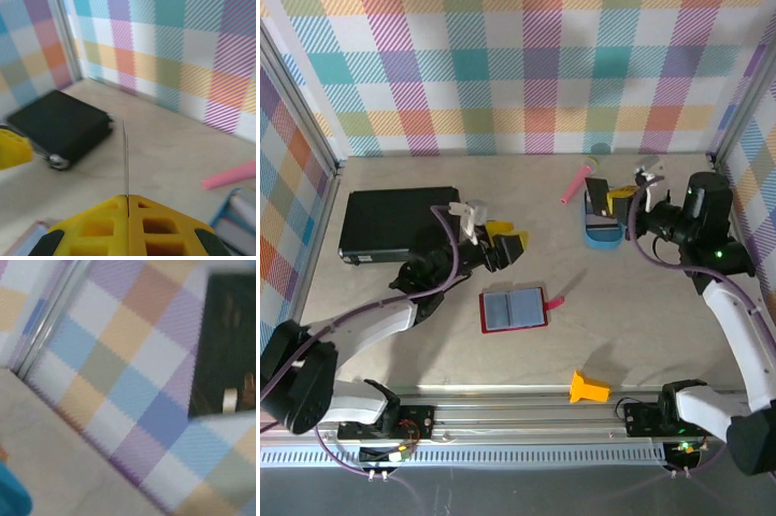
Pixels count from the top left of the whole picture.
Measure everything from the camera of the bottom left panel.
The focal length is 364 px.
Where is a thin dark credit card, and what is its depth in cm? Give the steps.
Pixel: (240, 342)
Endpoints: (230, 413), (253, 271)
Size in pixels = sqrt((253 - 230)^2 + (413 - 271)^2) = 144 px
Real size: about 8.1 cm
Depth = focal length * real size / size in pixels = 364 * 8.1 / 144 = 20.5 cm
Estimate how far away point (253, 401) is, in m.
0.23
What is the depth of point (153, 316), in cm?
71.7
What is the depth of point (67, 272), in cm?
75.7
